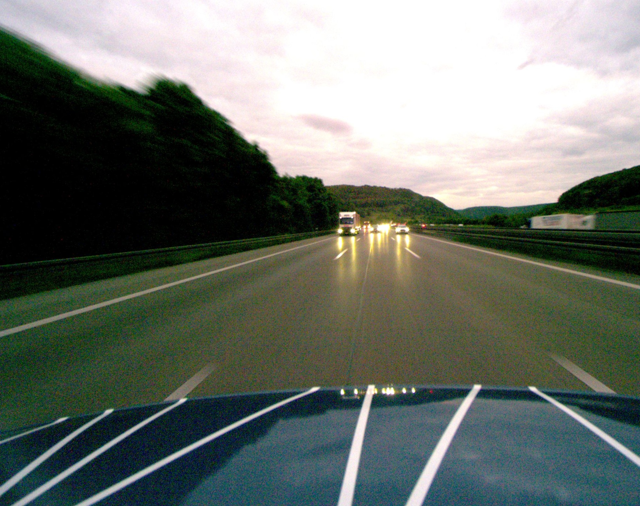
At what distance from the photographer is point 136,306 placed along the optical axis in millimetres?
7764

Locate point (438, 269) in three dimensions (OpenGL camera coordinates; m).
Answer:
(4.19, -0.58, -10.60)

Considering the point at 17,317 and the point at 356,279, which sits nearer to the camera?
the point at 17,317

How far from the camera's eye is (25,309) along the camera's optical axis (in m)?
8.20

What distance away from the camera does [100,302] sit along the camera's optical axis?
8436 millimetres

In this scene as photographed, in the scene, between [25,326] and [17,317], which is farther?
[17,317]

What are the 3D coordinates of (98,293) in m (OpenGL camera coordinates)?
(-5.81, -1.04, -9.67)

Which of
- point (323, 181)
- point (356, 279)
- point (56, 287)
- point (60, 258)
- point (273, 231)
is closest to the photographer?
point (356, 279)

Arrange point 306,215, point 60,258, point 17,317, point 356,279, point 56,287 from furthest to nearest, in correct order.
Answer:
point 306,215 → point 60,258 → point 56,287 → point 356,279 → point 17,317

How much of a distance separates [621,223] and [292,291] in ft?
162

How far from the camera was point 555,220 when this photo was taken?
51.6m

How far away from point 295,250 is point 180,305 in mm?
14340

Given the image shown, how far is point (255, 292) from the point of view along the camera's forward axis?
8609 mm

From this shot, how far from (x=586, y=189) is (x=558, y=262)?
42.3 meters

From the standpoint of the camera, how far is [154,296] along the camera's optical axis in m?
8.87

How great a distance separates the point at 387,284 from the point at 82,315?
667cm

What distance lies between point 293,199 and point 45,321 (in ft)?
157

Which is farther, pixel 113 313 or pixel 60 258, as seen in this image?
pixel 60 258

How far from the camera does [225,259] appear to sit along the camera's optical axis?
17801mm

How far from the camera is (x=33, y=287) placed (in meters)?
12.1

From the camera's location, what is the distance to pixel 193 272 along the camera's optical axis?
13087 mm

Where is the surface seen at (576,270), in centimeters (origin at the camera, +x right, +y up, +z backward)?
(822, -58, -894)

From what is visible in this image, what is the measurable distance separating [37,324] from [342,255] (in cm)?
1230
